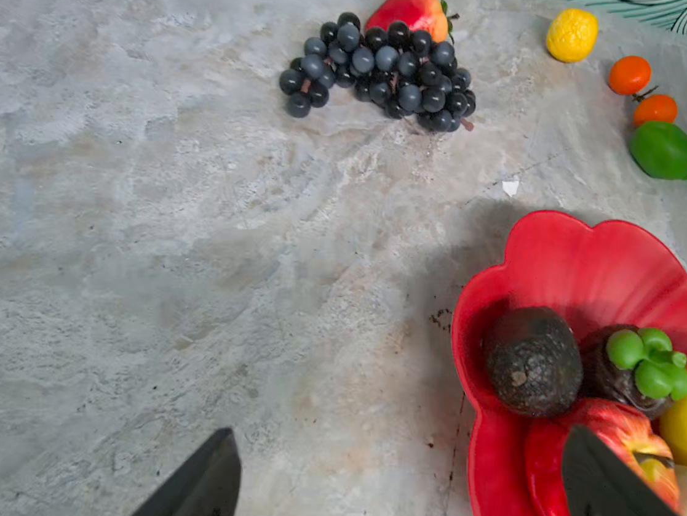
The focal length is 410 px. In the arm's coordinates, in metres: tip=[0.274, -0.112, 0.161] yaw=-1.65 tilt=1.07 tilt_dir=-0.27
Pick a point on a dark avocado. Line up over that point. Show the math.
Dark avocado: pixel (530, 345)
Where the gripper would land: (302, 472)
Gap right in the picture: about 0.106 m
Gap up in the picture: about 0.054 m
Picture right, in the arm's axes = (cos(yaw), sin(yaw)) = (cos(-1.65), sin(-1.65)) = (-0.079, -0.997)
Picture up, in the arm's axes = (-sin(yaw), cos(yaw)) = (0.997, -0.079)
Move = gap right * picture right + gap up * picture up = 0.106 * (-0.079, -0.997) + 0.054 * (0.997, -0.079) = (0.045, -0.110) m
Target = tip + move = (0.274, -0.112) + (0.045, -0.110) = (0.319, -0.222) m
Distance to move = sqrt(0.045^2 + (-0.110)^2) = 0.119 m
Lined up already (within 0.02 m)? 0.119 >= 0.02, so no
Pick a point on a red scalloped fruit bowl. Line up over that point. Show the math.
Red scalloped fruit bowl: pixel (604, 273)
Where the gripper would land: (302, 472)
Gap right in the picture: about 0.214 m
Gap up in the picture: about 0.123 m
Picture right, in the arm's axes = (cos(yaw), sin(yaw)) = (cos(-1.65), sin(-1.65)) = (-0.079, -0.997)
Picture up, in the arm's axes = (-sin(yaw), cos(yaw)) = (0.997, -0.079)
Move = gap right * picture right + gap up * picture up = 0.214 * (-0.079, -0.997) + 0.123 * (0.997, -0.079) = (0.106, -0.223) m
Target = tip + move = (0.274, -0.112) + (0.106, -0.223) = (0.380, -0.335) m
Distance to move = sqrt(0.106^2 + (-0.223)^2) = 0.247 m
Lined up already (within 0.02 m)? 0.247 >= 0.02, so no
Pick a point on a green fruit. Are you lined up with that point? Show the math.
Green fruit: pixel (665, 150)
Where the gripper would land: (302, 472)
Gap right in the picture: about 0.324 m
Gap up in the picture: about 0.256 m
Picture right, in the arm's axes = (cos(yaw), sin(yaw)) = (cos(-1.65), sin(-1.65)) = (-0.079, -0.997)
Picture up, in the arm's axes = (-sin(yaw), cos(yaw)) = (0.997, -0.079)
Move = gap right * picture right + gap up * picture up = 0.324 * (-0.079, -0.997) + 0.256 * (0.997, -0.079) = (0.230, -0.343) m
Target = tip + move = (0.274, -0.112) + (0.230, -0.343) = (0.504, -0.455) m
Distance to move = sqrt(0.230^2 + (-0.343)^2) = 0.413 m
Lined up (within 0.02 m)? 0.413 >= 0.02, so no
